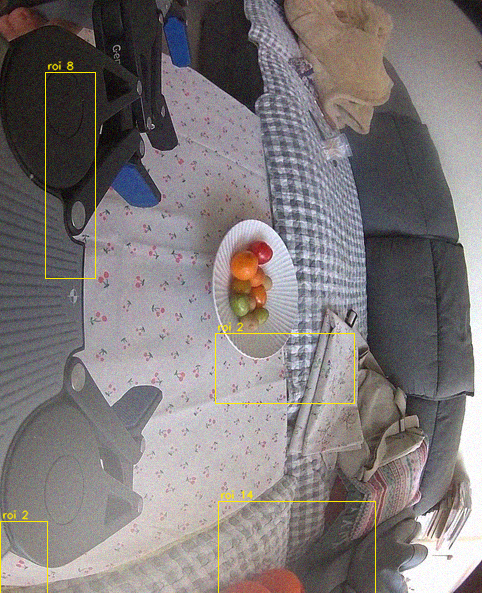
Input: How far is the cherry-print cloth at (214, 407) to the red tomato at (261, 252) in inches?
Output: approx. 10 in
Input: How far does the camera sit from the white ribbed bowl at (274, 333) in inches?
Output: approx. 18 in
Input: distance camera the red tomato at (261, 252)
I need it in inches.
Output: approx. 17 in
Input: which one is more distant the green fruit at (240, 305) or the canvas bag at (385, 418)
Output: the canvas bag
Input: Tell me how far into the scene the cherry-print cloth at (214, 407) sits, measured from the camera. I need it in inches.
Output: approx. 15 in
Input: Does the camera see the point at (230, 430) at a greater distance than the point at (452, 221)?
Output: no
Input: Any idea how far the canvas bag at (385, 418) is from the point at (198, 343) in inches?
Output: approx. 25 in
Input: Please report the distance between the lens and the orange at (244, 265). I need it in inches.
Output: approx. 15 in
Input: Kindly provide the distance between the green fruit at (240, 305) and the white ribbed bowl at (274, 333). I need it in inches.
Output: approx. 4 in
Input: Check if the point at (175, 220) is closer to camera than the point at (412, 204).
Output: yes
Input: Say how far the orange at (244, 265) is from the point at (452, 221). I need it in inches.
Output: approx. 40 in
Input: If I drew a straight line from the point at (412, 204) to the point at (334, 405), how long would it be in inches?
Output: approx. 32 in
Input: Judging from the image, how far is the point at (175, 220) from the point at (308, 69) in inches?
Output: approx. 37 in
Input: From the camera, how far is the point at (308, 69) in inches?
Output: approx. 30 in
